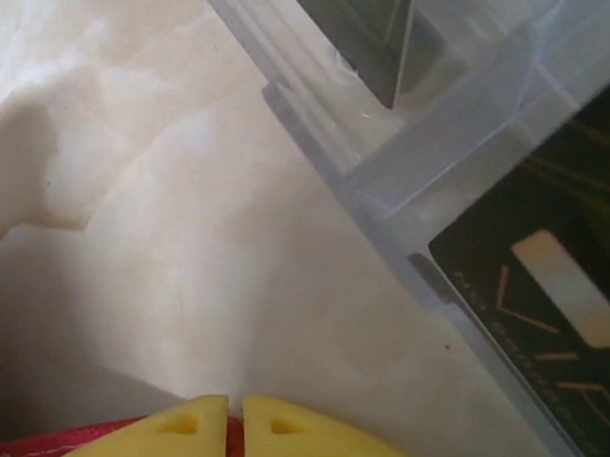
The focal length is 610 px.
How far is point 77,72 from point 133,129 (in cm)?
1.6

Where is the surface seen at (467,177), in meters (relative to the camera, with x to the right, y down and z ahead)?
(0.020, -0.006, 0.079)

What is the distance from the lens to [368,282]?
8.8 centimetres

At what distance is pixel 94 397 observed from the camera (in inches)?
4.26

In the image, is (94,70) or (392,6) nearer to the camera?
(392,6)

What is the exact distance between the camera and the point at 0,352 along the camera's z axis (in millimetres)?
117

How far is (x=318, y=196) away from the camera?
89 mm

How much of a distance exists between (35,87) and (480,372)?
0.089 metres

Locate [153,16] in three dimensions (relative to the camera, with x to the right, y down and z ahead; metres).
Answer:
(-0.025, -0.035, 0.097)

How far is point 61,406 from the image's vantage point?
11.1 cm

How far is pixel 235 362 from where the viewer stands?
97 millimetres

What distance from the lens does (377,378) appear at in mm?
88

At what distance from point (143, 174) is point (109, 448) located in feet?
0.148

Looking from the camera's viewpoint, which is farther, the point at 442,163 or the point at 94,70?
the point at 94,70

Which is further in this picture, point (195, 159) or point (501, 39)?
point (195, 159)

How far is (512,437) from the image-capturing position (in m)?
0.082

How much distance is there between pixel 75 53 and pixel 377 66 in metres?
0.055
